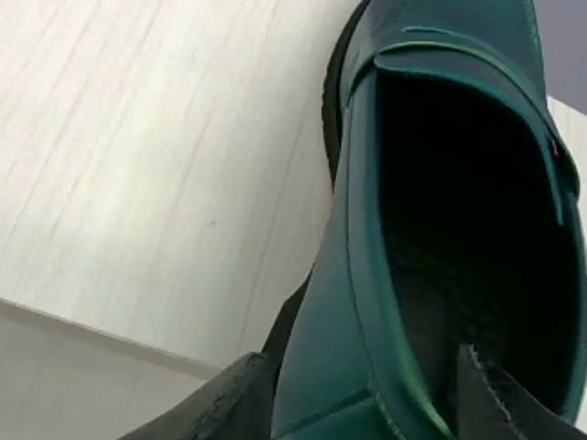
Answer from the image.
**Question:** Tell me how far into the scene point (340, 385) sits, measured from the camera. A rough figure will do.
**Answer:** 7 in

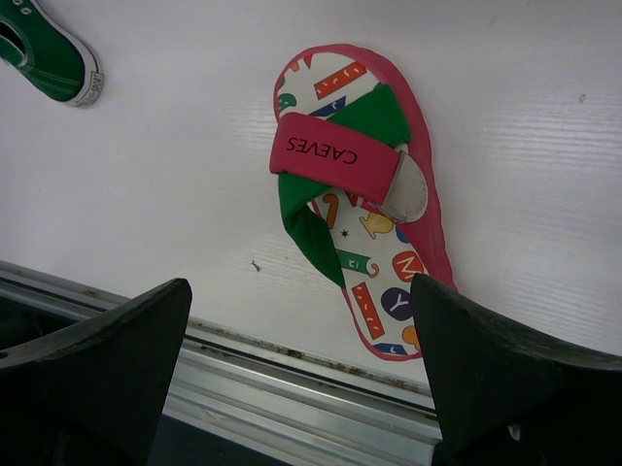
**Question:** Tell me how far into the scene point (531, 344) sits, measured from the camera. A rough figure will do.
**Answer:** 3 in

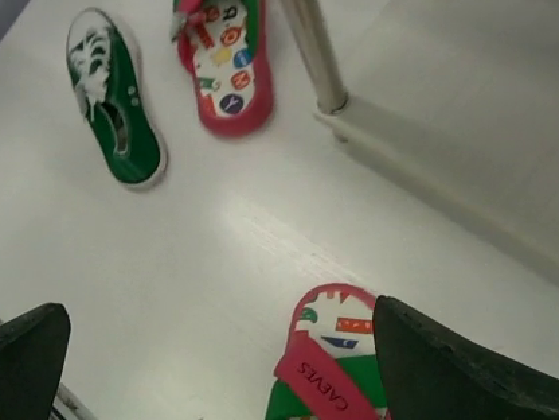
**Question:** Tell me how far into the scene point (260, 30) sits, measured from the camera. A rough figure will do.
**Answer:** 23 in

